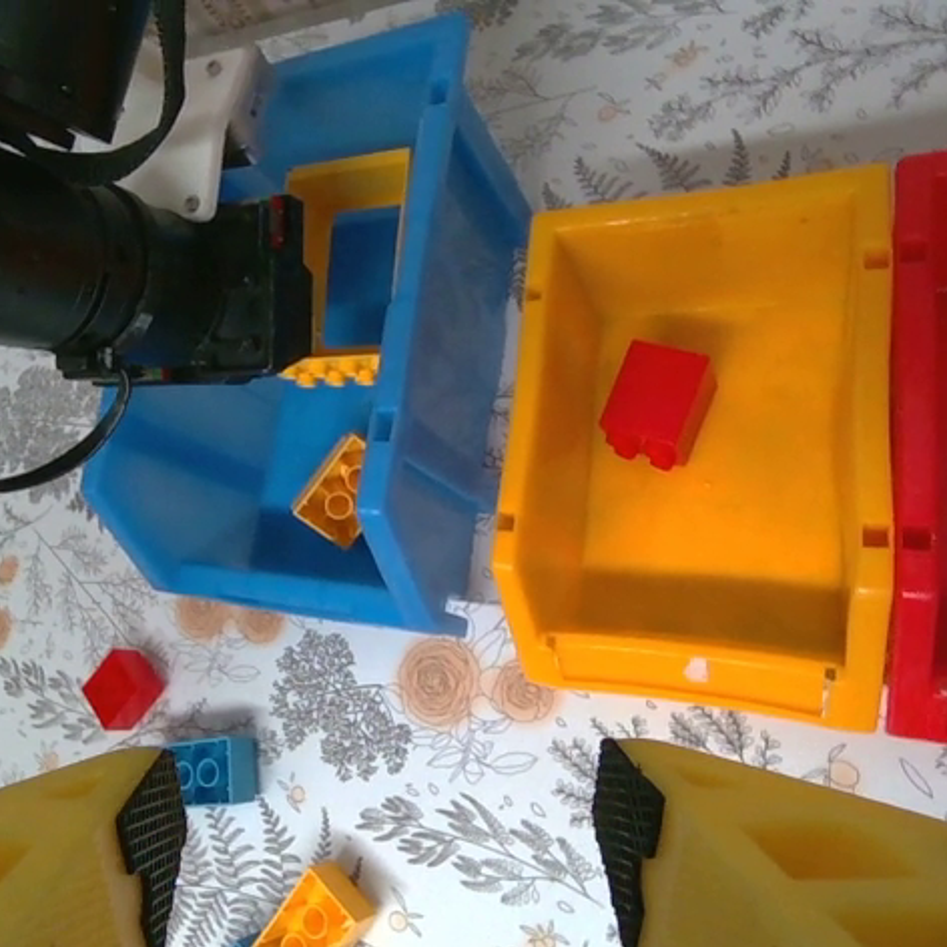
the yellow bin @ (723, 580) long side: 17.9cm.
the yellow bin @ (723, 580) physical width: 11.8cm.
range to the red cube @ (125, 683): 41.8cm.
distance camera to the blue brick @ (215, 767): 38.3cm.
the red cube @ (125, 683) physical width: 3.5cm.
est. distance the blue brick @ (215, 767) to the yellow bin @ (723, 580): 25.0cm.
